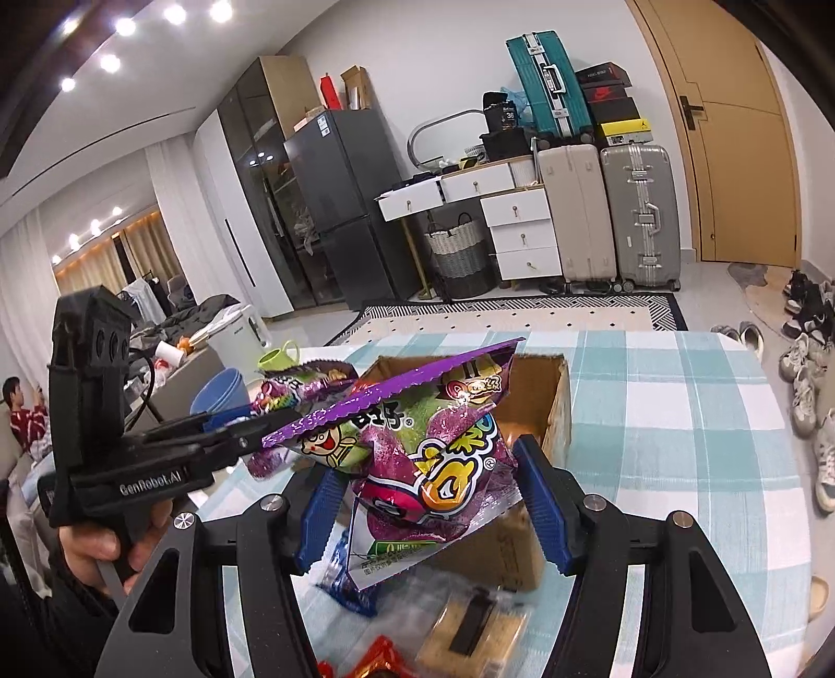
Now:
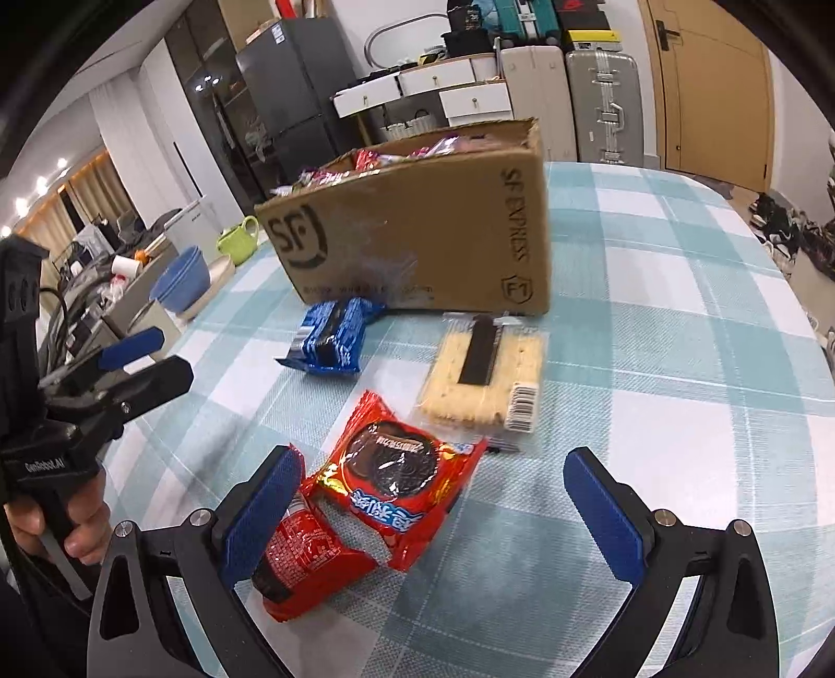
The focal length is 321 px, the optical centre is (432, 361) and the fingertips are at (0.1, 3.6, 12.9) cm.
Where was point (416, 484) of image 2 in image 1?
out of view
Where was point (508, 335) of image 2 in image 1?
[495, 614]
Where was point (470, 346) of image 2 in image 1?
[463, 620]
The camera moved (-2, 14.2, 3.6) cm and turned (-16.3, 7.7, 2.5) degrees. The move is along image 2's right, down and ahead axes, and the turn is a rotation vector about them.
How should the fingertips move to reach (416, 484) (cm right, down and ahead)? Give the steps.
Same point in image 1: out of view, so can't triangulate
Estimated depth ≈ 13.5 cm
Right of the camera ≈ -0.7 cm
Down from the camera ≈ 5.5 cm
From the fingertips = (right, down, depth) − fingertips = (-0.7, 5.5, 13.5) − (0.1, 3.6, 12.9) = (-0.8, 1.9, 0.6) cm
Between the fingers? no
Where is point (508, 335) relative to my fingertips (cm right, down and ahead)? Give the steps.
Same point in image 1: (495, 614)
Lens distortion: too large to triangulate
Estimated depth ≈ 19.3 cm
Right of the camera = (x − centre x) × depth / focal length = (508 − 432) × 19.3 / 321 = 4.6 cm
Down from the camera = (y − centre y) × depth / focal length = (335 − 361) × 19.3 / 321 = -1.6 cm
From the fingertips = (right, down, depth) − fingertips = (4.6, -1.6, 19.3) − (0.1, 3.6, 12.9) = (4.5, -5.2, 6.4) cm
Between the fingers? no
